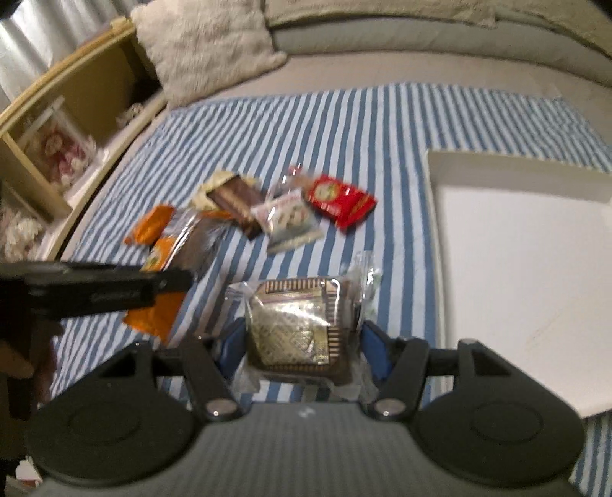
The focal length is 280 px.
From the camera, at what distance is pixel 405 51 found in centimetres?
62.7

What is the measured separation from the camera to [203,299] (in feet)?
0.989

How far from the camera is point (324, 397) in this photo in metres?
0.194

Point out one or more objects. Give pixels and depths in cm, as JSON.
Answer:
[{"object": "white open box", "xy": [516, 260], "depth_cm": 23.6}, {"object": "wooden shelf", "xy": [107, 82], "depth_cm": 65.0}]

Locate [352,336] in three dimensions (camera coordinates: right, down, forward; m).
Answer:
(0.021, 0.035, 0.125)

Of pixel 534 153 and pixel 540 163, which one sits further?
pixel 534 153

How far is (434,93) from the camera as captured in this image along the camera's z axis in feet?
1.398

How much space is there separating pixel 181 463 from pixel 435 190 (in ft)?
1.127

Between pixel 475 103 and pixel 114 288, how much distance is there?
22.58 inches

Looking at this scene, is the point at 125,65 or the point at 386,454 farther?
the point at 125,65

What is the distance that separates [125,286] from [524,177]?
0.404m

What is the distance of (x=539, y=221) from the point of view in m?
0.249

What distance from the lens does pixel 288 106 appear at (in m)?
0.494

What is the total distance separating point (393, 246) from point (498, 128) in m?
0.310

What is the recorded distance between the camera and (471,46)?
1.782 ft

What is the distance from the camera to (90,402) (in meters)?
0.046

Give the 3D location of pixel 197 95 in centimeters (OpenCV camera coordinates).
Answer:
(-29.6, -44.4, 63.9)

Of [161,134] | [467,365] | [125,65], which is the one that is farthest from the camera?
[125,65]
